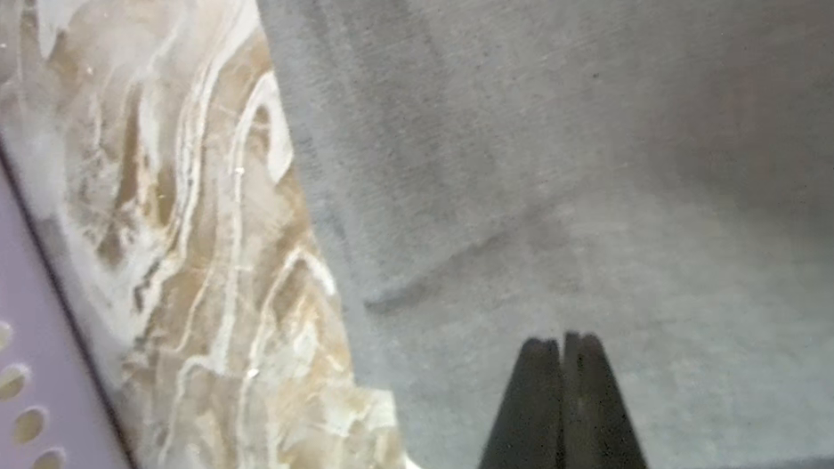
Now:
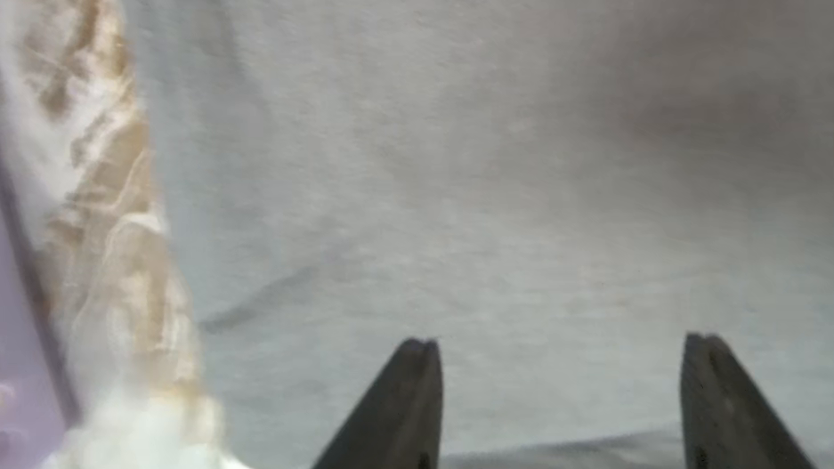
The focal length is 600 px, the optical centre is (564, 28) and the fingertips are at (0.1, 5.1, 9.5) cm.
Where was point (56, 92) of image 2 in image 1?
[112, 243]
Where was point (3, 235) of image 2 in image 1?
[83, 377]
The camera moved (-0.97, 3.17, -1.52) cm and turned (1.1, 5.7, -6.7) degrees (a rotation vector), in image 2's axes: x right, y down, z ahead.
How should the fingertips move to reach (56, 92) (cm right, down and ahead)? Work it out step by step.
In image 1: (112, 243)
Lens distortion: small, but non-square pixels can throw off triangulation
Depth ≈ 20.1 cm
Right of the camera ≈ -17.1 cm
Down from the camera ≈ 2.0 cm
From the fingertips = (right, down, depth) - fingertips = (-17.1, 2.0, 20.1) - (0.1, 5.1, 9.5) = (-17.2, -3.1, 10.6) cm
Would closing now pinch that exact spot? no
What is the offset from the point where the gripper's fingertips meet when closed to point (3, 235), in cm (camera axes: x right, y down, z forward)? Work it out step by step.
In image 1: (83, 377)
Lens distortion: small, but non-square pixels can throw off triangulation
Depth ≈ 20.3 cm
Right of the camera ≈ -19.1 cm
Down from the camera ≈ 6.5 cm
From the fingertips = (right, down, depth) - fingertips = (-19.1, 6.5, 20.3) - (0.1, 5.1, 9.5) = (-19.2, 1.4, 10.8) cm
Would closing now pinch that exact spot? no
